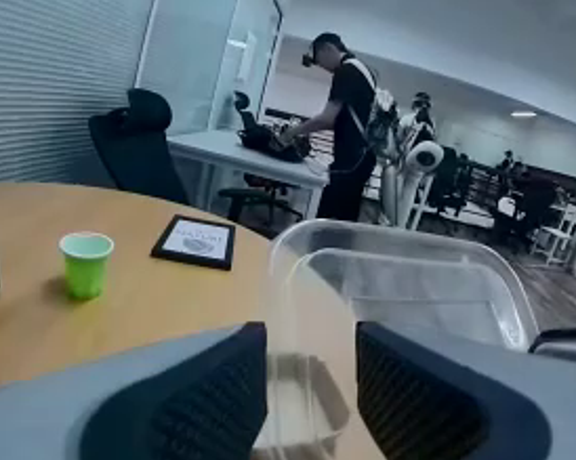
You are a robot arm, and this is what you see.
The distance between the camera and pixel <482, 61> comes out to 11.7 ft.
The distance between the camera and the black office chair at <135, 135> comes out to 3.9 ft.
The distance between the camera and pixel <305, 87> comes out to 14.5 ft.
